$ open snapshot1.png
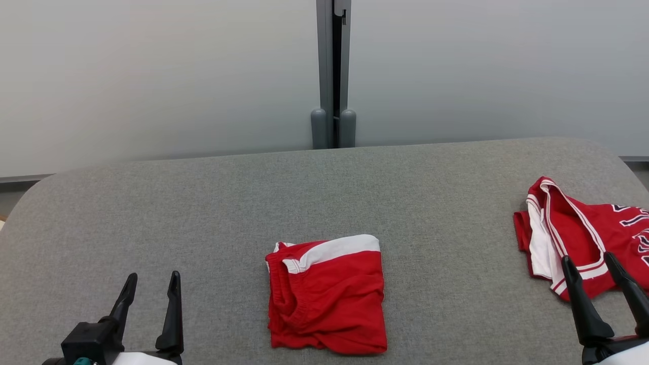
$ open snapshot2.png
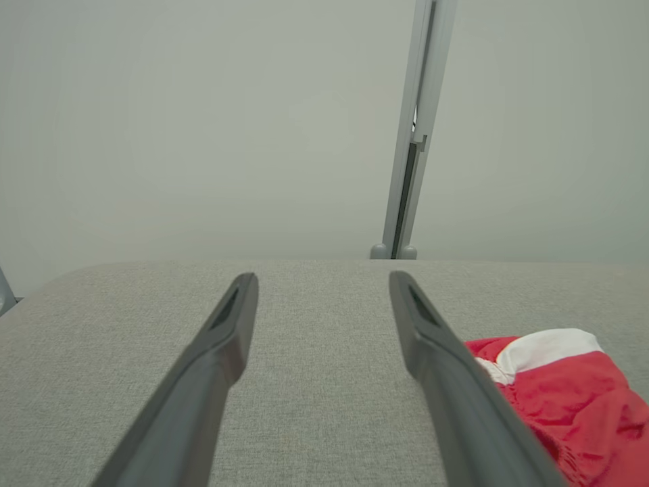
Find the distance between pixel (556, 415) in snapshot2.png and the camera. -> About 217 millimetres.
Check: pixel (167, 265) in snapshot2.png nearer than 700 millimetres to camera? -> Yes.
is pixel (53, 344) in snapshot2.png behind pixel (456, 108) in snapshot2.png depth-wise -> No.
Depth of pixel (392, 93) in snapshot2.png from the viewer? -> About 688 millimetres.
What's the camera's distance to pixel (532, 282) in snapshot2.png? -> About 456 millimetres.
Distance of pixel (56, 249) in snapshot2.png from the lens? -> About 804 millimetres.
